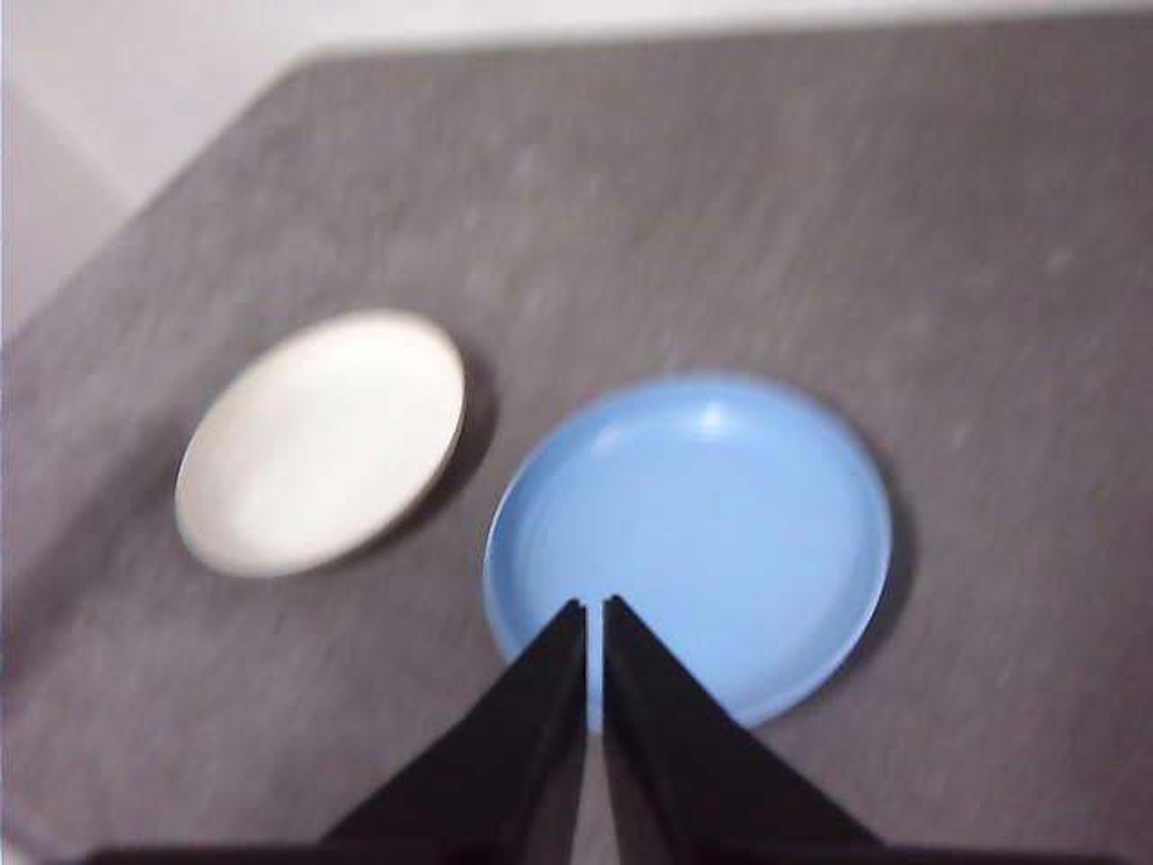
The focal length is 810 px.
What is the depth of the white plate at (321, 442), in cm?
49.0
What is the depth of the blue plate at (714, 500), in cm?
39.9
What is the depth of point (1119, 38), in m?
0.558
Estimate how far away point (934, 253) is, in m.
0.490
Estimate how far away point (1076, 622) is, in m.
0.345
